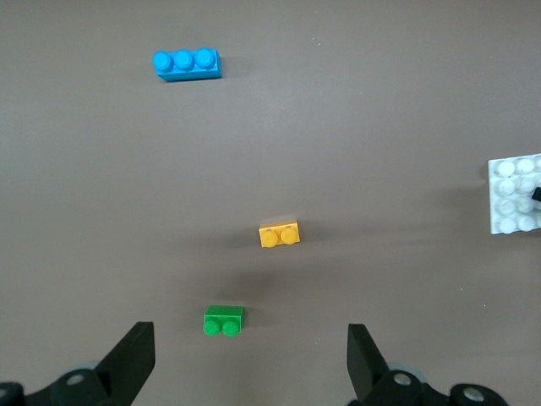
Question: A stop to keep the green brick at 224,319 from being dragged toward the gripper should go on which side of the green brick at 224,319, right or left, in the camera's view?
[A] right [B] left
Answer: A

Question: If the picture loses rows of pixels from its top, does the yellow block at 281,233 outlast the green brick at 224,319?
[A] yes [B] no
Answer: B

